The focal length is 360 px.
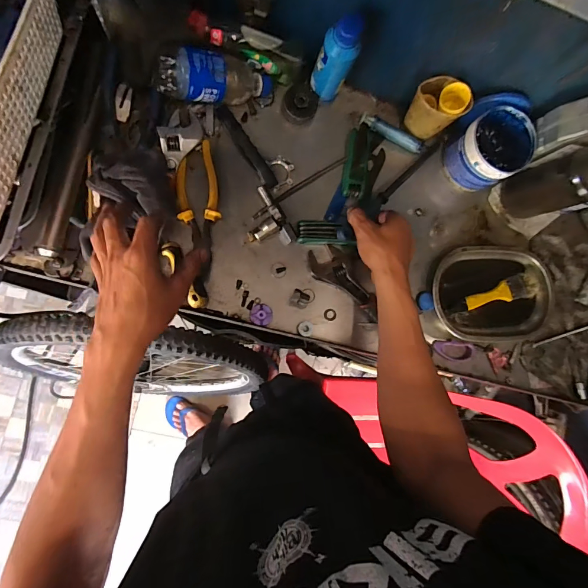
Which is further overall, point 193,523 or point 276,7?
point 276,7

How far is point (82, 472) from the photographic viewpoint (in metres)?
0.314

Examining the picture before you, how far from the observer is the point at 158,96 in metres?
0.514

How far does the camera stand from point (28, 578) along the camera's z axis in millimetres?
282

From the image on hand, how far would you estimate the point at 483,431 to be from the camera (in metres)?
1.167

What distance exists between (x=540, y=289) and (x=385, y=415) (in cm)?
39.7

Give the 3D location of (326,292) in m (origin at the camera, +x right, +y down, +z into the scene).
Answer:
(0.051, -0.002, 0.574)

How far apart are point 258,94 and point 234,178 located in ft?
0.427

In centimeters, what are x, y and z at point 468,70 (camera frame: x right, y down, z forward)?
(25.2, -32.3, 52.1)

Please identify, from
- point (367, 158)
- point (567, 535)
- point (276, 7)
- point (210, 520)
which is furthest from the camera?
point (567, 535)

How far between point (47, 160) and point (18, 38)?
16.1cm

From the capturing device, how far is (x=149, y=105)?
513 mm

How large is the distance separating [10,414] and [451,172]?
152.3cm

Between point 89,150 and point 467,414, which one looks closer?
point 89,150

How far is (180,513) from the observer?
1.160ft

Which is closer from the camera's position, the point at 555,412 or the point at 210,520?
the point at 210,520

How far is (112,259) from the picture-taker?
360 millimetres

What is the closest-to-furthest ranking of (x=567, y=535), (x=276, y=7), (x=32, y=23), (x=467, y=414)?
1. (x=32, y=23)
2. (x=276, y=7)
3. (x=567, y=535)
4. (x=467, y=414)

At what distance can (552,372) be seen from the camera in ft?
2.076

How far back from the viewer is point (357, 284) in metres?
0.574

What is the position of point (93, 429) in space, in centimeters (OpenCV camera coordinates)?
(-17.8, 12.0, 32.1)

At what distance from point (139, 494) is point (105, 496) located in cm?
118.8

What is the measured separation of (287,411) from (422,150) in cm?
47.9
